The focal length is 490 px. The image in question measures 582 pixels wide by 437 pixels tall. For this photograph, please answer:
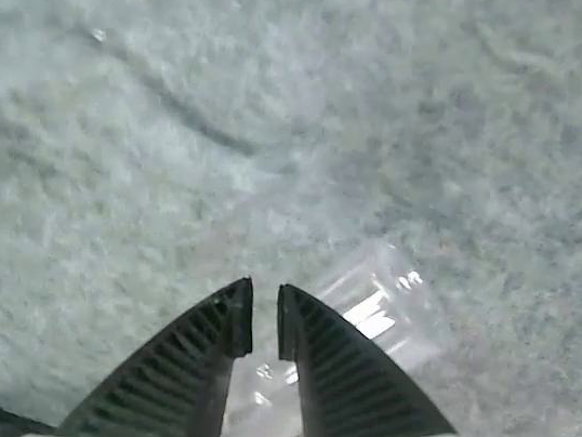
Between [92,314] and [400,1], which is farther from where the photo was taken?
[92,314]

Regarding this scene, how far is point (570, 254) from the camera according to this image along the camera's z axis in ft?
0.569

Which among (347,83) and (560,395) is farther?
(560,395)

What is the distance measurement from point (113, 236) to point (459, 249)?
12.3 cm

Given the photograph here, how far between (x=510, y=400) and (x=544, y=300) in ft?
0.170

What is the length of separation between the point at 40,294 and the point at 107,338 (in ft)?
0.099

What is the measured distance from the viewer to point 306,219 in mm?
169

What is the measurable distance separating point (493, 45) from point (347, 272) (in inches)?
3.46

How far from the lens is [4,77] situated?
0.150m

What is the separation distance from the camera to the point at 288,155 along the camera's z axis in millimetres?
159

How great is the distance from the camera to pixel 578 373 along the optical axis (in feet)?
0.646

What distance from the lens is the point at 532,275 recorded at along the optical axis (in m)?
0.178

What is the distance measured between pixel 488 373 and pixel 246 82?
0.493ft

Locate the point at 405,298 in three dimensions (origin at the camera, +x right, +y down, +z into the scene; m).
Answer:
(0.043, 0.030, 0.183)

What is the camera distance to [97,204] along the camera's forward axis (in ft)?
0.554

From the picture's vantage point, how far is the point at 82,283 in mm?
185

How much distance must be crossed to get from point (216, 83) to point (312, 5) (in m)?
0.036

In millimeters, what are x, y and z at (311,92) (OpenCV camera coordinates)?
(6, -39, 149)

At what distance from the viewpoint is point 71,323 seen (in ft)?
0.635

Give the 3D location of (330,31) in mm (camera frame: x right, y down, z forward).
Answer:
(11, -54, 141)
